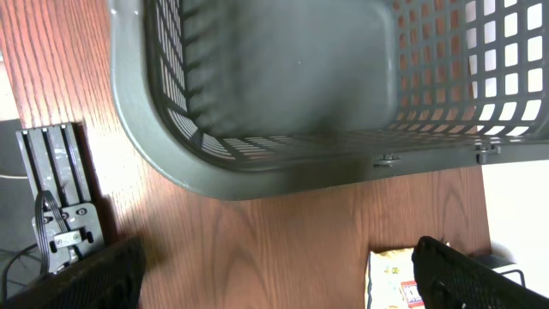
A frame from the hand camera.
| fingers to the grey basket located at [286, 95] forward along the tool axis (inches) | 14.1 |
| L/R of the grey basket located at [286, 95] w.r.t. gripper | right |
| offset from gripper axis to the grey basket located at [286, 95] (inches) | 0.6 right, 1.4 down |
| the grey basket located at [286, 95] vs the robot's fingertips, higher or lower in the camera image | higher |
